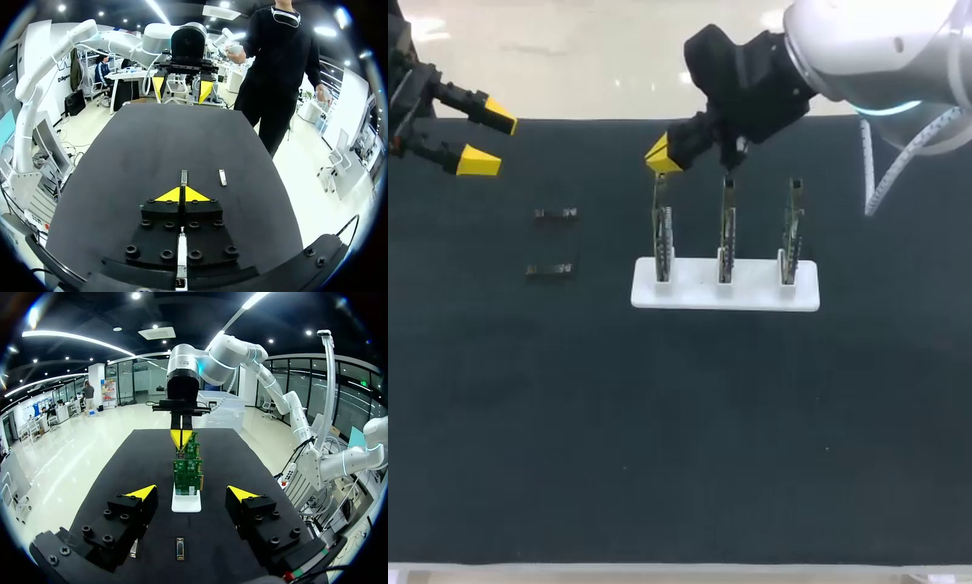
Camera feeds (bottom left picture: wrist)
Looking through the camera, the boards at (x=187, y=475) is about 29 cm away.
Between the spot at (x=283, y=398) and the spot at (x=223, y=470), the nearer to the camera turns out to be the spot at (x=223, y=470).
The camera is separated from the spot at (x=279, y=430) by 330 cm.
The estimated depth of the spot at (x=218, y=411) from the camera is 250 cm.
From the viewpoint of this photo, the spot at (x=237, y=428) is 271 cm away.
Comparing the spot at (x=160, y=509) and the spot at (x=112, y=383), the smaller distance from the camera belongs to the spot at (x=160, y=509).
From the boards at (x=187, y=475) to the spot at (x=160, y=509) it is 14 cm.
